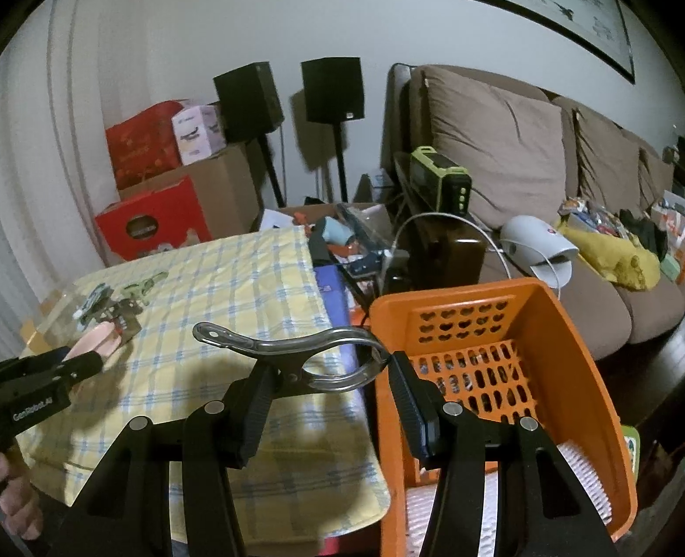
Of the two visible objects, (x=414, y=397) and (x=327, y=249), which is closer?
(x=414, y=397)

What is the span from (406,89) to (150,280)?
941 millimetres

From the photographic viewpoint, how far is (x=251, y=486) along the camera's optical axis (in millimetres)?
125

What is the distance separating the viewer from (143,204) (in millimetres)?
525

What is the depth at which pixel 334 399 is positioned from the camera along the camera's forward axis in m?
0.181

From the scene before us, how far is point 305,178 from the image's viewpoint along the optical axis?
3.357ft

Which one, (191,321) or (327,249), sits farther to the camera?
(327,249)

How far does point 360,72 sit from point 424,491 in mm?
949

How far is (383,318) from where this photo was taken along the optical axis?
291mm

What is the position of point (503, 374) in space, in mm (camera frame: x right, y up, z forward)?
(202, -117, 278)

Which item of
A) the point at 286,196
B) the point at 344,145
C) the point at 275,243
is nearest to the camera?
the point at 275,243

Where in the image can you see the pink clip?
(93, 339)

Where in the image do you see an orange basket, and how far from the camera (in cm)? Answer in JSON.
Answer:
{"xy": [558, 328], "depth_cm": 23.4}

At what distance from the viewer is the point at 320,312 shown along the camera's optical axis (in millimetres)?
252

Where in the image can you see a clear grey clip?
[295, 341]

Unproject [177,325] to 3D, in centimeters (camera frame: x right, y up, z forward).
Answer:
(-17.8, -5.0, 24.9)

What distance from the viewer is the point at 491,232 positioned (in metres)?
0.665

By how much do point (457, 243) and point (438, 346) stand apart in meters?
0.143

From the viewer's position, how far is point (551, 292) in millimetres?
262

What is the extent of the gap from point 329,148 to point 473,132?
1.794ft
